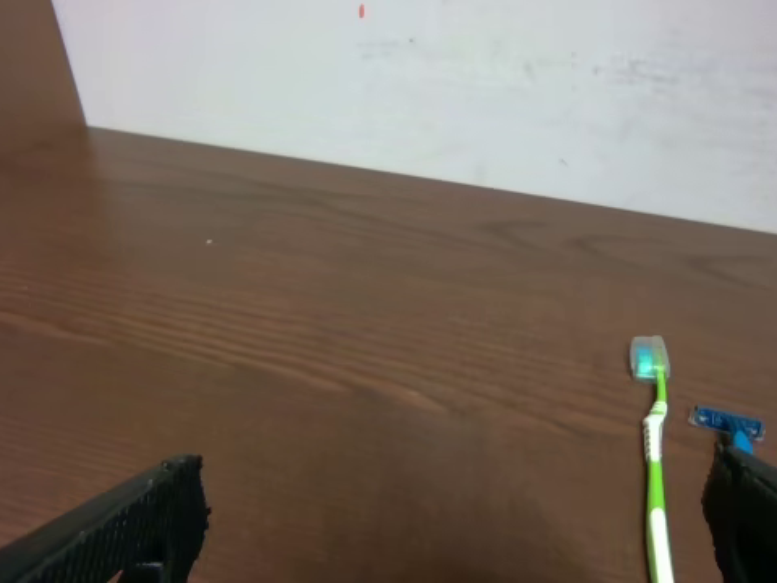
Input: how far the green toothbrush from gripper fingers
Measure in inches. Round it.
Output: 12 inches
